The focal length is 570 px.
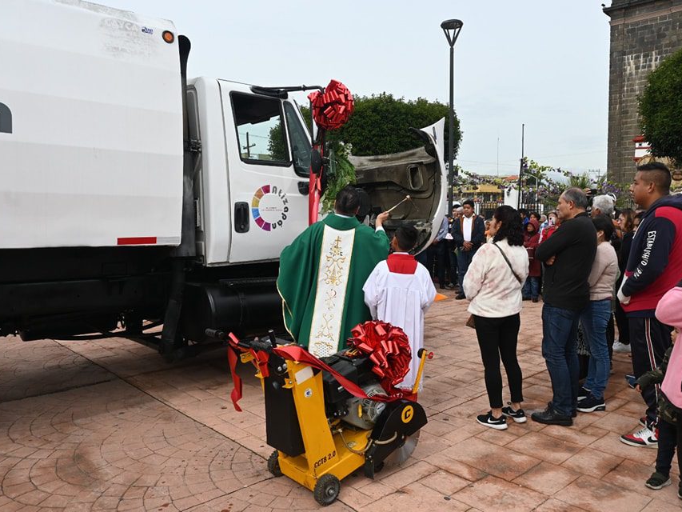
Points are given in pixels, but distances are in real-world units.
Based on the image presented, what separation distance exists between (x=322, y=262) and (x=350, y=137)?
2830cm

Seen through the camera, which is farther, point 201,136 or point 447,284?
point 447,284

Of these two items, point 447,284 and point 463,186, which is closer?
point 447,284

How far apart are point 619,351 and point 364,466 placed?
4.40m

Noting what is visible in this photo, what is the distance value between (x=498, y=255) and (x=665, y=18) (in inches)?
1244

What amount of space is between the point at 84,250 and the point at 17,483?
69.0 inches

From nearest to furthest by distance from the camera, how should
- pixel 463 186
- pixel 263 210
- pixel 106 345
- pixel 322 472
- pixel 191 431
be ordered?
pixel 322 472, pixel 191 431, pixel 263 210, pixel 106 345, pixel 463 186

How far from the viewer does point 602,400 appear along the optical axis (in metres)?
4.74

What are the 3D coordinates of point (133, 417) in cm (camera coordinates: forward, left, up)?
(464, 169, -131)

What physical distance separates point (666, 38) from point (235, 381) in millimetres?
33145

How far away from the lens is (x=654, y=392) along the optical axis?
152 inches

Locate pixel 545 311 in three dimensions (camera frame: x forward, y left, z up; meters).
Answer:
(4.38, -1.59, -0.43)

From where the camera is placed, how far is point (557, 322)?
13.9 ft

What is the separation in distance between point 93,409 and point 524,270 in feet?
12.2

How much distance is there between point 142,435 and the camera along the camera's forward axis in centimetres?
425

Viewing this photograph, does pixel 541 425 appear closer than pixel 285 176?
Yes

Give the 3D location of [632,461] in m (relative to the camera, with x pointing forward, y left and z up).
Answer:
(3.71, -1.93, -1.35)

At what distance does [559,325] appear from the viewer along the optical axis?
4.24m

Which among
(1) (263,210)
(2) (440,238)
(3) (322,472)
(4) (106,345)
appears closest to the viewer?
(3) (322,472)

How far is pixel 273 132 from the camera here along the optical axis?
5349 mm

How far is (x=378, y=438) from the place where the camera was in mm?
3359

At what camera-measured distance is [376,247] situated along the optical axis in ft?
14.4

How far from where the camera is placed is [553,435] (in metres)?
4.15
